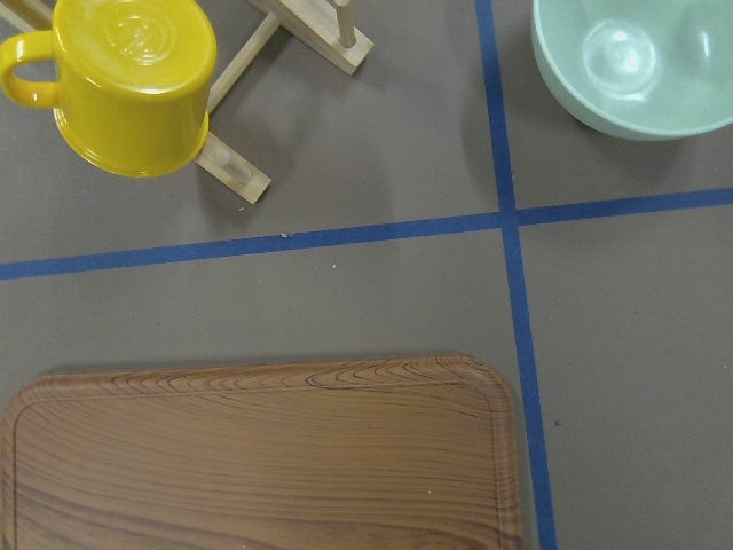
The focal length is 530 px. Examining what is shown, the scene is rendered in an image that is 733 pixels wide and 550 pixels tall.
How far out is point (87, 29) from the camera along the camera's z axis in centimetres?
21.8

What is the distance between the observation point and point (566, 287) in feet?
1.039

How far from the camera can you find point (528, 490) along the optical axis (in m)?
0.309

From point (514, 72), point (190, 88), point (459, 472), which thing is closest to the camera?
point (190, 88)

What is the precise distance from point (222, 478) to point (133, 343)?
3.88 inches

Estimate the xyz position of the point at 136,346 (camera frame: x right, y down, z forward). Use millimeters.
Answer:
(-140, 42, 325)

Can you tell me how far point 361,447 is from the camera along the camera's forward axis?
0.302 meters

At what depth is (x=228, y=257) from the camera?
326 millimetres

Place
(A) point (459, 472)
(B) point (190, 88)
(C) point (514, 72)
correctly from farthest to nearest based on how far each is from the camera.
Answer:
1. (C) point (514, 72)
2. (A) point (459, 472)
3. (B) point (190, 88)

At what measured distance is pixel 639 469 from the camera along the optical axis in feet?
1.012

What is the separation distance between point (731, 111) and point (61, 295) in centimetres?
38.9

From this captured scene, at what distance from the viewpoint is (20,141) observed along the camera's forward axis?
13.24 inches

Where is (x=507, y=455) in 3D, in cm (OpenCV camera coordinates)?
(8.0, 10.1, 30.0)

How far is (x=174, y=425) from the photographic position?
307 millimetres

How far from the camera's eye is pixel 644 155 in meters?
0.318

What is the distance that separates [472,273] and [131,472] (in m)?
0.231

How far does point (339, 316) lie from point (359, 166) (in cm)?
9.3

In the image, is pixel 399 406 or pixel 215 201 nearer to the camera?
pixel 399 406

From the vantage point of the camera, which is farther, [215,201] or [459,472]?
[215,201]

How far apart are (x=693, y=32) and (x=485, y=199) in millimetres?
150

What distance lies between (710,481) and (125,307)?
36.2 cm

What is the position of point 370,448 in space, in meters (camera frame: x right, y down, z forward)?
(0.002, 0.097, 0.302)
